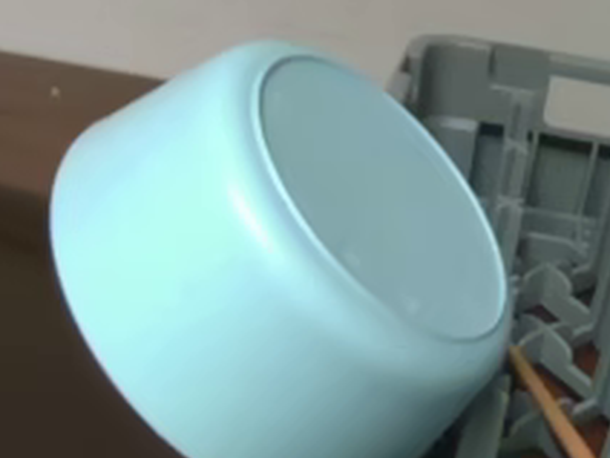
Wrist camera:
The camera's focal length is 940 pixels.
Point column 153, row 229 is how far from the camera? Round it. About 19 cm from the camera.
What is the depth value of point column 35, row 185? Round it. 51 cm, roughly.
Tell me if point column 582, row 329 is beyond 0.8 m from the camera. no
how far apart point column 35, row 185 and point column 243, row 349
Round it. I'd say 35 cm.
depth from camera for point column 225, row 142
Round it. The camera is 19 cm from point column 225, row 142.
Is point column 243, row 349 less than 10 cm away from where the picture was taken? no
